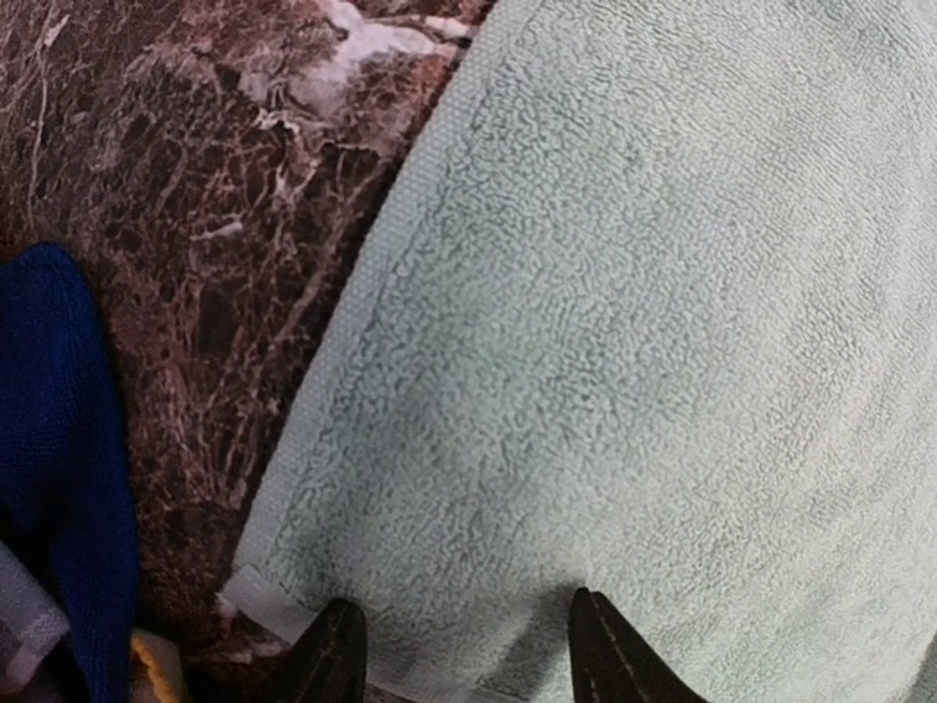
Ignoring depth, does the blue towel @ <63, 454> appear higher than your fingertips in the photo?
yes
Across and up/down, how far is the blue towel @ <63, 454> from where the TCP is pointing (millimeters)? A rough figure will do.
86 to the left, 34 up
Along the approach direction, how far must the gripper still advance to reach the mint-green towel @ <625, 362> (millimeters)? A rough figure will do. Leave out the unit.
19
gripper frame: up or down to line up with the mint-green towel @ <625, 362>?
up
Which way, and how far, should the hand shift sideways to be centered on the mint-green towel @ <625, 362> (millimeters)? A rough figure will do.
29 to the right
